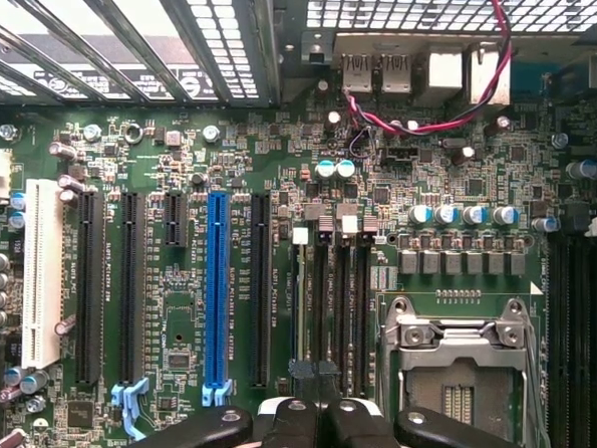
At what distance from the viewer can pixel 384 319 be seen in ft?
0.618

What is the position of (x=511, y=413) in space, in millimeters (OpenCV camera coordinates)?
(103, 91, 190)

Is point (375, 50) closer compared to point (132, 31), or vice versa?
point (132, 31)

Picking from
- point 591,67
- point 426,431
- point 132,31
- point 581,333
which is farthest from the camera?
point 581,333

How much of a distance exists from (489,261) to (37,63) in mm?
209

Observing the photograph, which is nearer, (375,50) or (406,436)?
(406,436)

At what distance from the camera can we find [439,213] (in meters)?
0.187

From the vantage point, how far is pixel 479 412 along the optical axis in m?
0.189

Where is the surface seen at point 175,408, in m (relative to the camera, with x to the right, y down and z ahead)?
(-0.060, 0.089, 0.191)

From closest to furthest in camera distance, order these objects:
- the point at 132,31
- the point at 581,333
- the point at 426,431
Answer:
the point at 426,431, the point at 132,31, the point at 581,333

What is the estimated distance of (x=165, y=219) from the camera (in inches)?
7.29

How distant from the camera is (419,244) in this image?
192 millimetres

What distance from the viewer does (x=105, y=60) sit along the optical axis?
14.8 centimetres

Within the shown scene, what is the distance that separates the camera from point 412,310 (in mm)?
192

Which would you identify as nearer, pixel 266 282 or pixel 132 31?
pixel 132 31

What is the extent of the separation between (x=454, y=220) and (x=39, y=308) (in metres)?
0.196

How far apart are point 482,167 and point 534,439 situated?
13.4 cm

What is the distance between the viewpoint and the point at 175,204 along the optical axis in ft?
0.608

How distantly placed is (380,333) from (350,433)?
0.348 ft

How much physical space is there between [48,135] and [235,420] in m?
0.175

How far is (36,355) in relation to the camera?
0.175 metres

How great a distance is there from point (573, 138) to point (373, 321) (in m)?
0.135

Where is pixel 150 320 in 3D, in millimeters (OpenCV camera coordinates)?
(-72, 47, 191)
